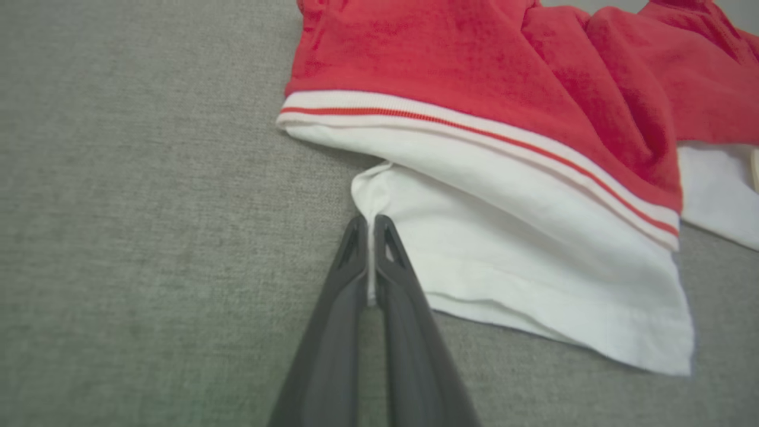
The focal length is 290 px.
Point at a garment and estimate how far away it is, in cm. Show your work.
Pixel: (525, 104)
Edge pixels: (292, 76), (681, 185)
Apparent size = √((681 − 292)² + (185 − 76)²) = 404 px
True size ≈ 17.6 cm
Depth = focal length × true size / apparent size = 290 × 17.6 / 404 = 12.6 cm
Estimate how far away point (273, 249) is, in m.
0.097
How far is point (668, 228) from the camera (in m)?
0.112
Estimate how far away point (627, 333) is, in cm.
10.0
